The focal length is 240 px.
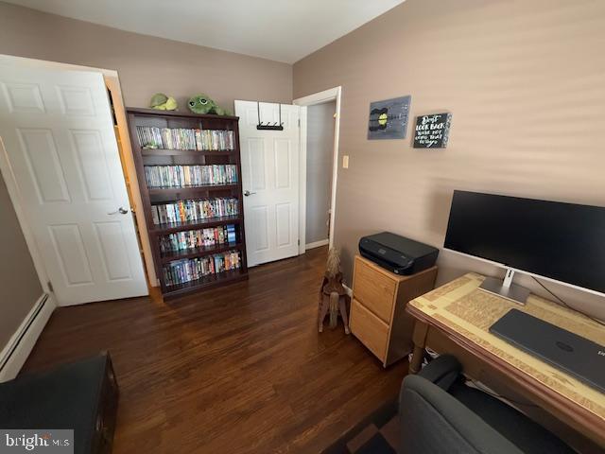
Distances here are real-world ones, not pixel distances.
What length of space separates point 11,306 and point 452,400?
9.25ft

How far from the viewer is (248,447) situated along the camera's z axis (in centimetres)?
124

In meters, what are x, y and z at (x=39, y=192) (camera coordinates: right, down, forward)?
(-2.24, -0.29, 2.00)

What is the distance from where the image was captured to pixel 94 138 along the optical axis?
6.70ft

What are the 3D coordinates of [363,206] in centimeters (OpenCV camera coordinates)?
(58, -19, 222)

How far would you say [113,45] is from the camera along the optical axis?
2.09 meters

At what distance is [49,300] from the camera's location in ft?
7.16

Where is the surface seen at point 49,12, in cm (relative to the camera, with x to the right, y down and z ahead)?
(-199, -168, 185)

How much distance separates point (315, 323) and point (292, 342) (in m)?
0.30

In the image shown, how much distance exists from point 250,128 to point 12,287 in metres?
2.46

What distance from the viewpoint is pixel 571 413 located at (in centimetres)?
73

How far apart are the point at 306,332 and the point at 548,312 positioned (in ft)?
5.02

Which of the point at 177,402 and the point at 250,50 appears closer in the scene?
the point at 177,402

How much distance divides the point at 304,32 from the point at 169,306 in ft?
9.48

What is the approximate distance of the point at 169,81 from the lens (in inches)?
92.7

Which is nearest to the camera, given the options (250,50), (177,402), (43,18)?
(177,402)

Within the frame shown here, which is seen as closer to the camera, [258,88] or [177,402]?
[177,402]

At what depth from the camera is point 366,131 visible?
2068mm

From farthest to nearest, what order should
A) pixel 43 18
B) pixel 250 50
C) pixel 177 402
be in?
pixel 250 50
pixel 43 18
pixel 177 402

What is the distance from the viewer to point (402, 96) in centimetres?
173

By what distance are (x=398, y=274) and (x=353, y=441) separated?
95 centimetres

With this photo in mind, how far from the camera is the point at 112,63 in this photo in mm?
2109

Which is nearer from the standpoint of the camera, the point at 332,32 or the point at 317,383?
the point at 317,383
